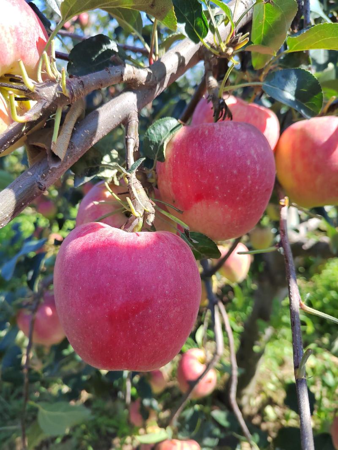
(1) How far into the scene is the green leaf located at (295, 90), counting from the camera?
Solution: ~12.6 inches
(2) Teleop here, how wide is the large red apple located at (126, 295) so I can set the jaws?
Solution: ~3.4 inches
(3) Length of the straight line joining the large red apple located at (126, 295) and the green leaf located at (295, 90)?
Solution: ~7.6 inches
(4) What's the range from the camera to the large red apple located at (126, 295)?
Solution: ~9.7 inches
